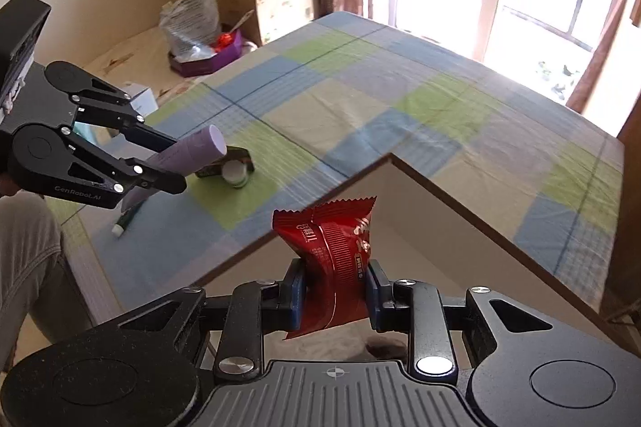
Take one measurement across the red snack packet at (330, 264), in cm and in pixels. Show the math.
Physical size: about 4.6 cm
Edges: (323, 204), (338, 325)
Size in pixels = sqrt((338 - 323)^2 + (325 - 204)^2) = 122 px
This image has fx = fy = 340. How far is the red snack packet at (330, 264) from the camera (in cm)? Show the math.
Depth = focal length * physical size / size in pixels = 340 * 4.6 / 122 = 12.8 cm
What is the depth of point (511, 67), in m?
1.632
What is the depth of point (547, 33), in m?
1.379
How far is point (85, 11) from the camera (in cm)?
119.0
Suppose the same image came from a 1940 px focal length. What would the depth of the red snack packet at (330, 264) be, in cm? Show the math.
Depth = focal length * physical size / size in pixels = 1940 * 4.6 / 122 = 73.1 cm
